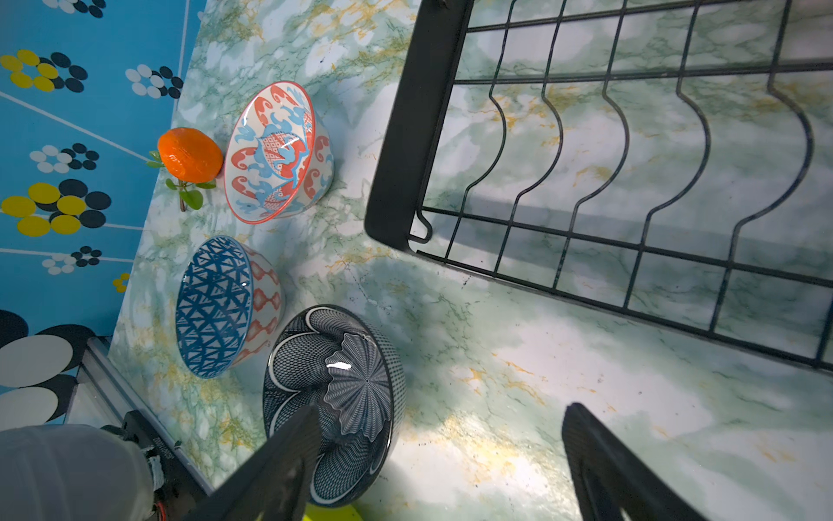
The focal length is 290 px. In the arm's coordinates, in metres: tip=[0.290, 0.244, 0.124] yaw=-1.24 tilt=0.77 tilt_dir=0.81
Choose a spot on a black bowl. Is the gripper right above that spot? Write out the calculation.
Black bowl: at (343, 396)
Going straight down, the gripper lands at: (502, 368)
Offset right in the picture: about -0.123 m
Offset up in the picture: about -0.026 m
Picture right, in the arm's axes = (cos(yaw), sin(yaw)) = (cos(-1.24), sin(-1.24)) = (0.325, -0.946)
Picture up, in the arm's axes = (-sin(yaw), cos(yaw)) = (0.946, 0.325)
Move = offset right * picture right + offset up * picture up = -0.123 * (0.325, -0.946) + (-0.026) * (0.946, 0.325) = (-0.065, 0.108) m
Target = tip + move = (0.290, 0.244) + (-0.065, 0.108) = (0.225, 0.352) m
Distance to move = sqrt((-0.065)^2 + 0.108^2) = 0.126 m
Lined up (within 0.02 m)? 0.126 >= 0.02, so no
